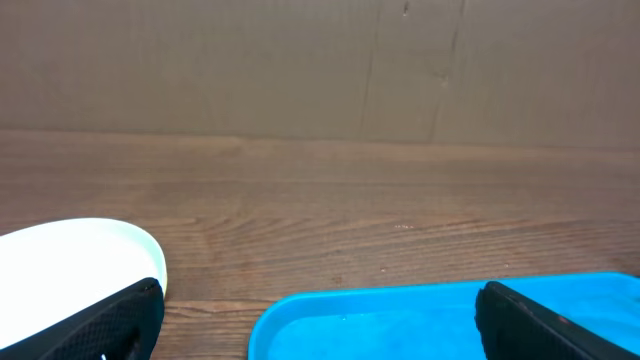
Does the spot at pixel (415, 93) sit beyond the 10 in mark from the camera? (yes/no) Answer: yes
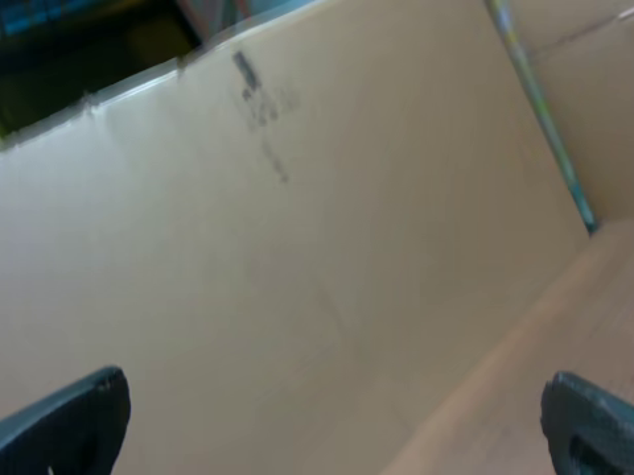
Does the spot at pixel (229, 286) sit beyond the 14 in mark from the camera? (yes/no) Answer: yes
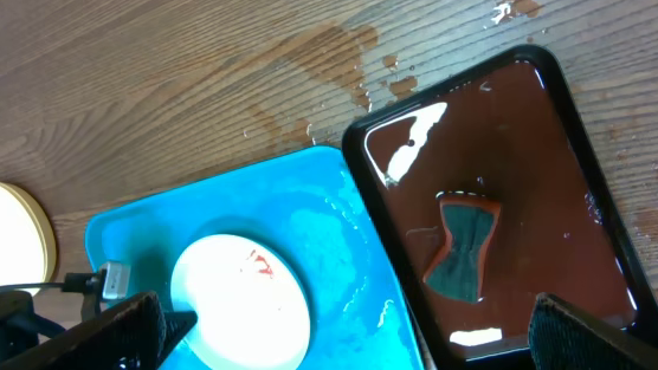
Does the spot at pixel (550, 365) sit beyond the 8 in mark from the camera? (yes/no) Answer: no
